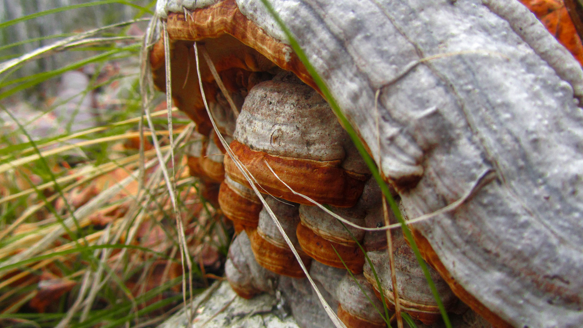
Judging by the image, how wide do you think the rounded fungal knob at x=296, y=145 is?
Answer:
6.8 centimeters wide.
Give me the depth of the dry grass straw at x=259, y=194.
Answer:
Looks like 17.3 centimeters.
